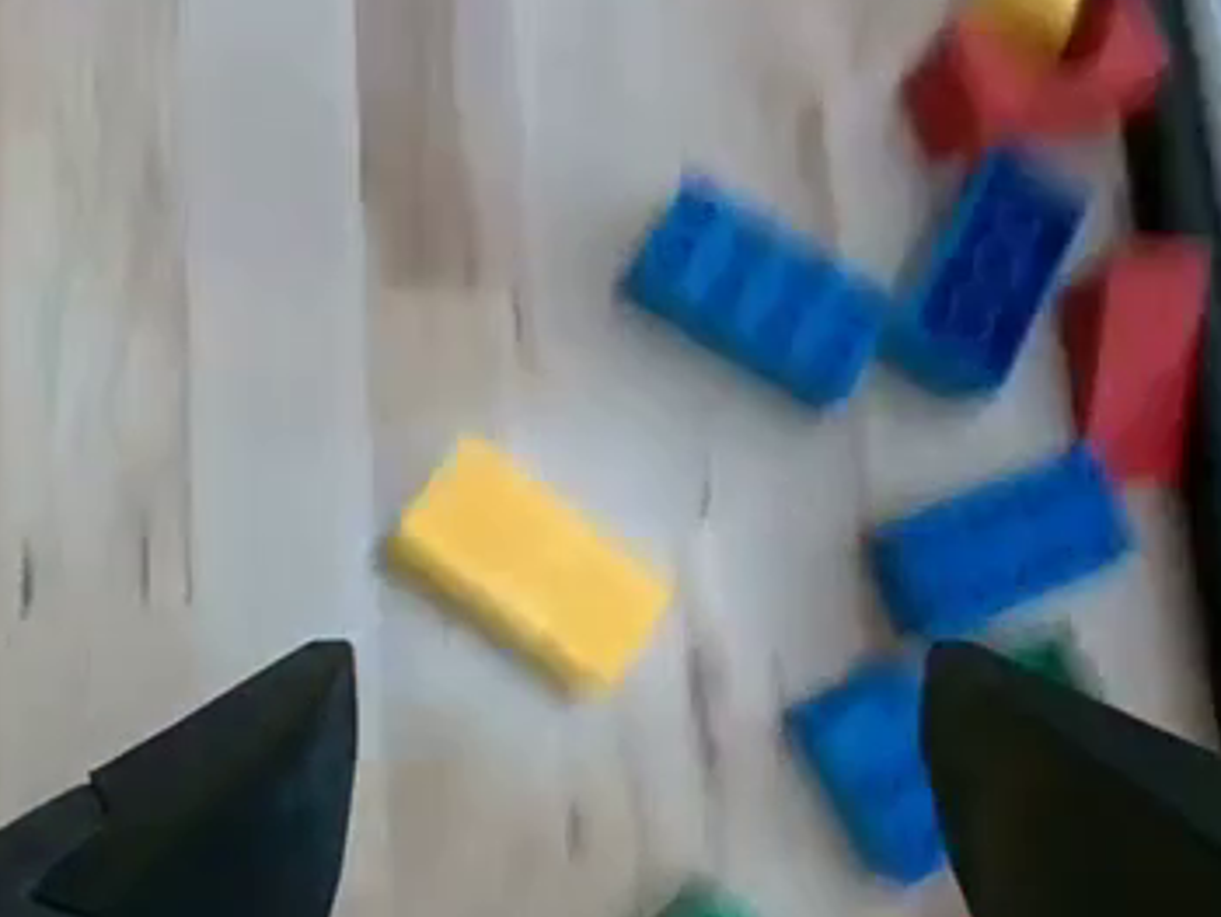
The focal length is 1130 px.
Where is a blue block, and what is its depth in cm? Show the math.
Location: (734, 280)
Opposite edges: (650, 230), (867, 357)
Apparent span = sqrt((867 - 650)^2 + (357 - 230)^2) = 251 px
Physical span: about 6.4 cm
Depth = focal length * physical span / apparent span = 1130 * 6.4 / 251 = 28.8 cm
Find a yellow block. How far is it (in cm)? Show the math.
Location: (493, 542)
Opposite edges: (425, 490), (641, 650)
Apparent span = sqrt((641 - 425)^2 + (650 - 490)^2) = 269 px
Physical span: about 6.1 cm
Depth = focal length * physical span / apparent span = 1130 * 6.1 / 269 = 25.6 cm
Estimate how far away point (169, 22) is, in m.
0.292
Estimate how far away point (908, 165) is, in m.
0.324
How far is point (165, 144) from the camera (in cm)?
28.6
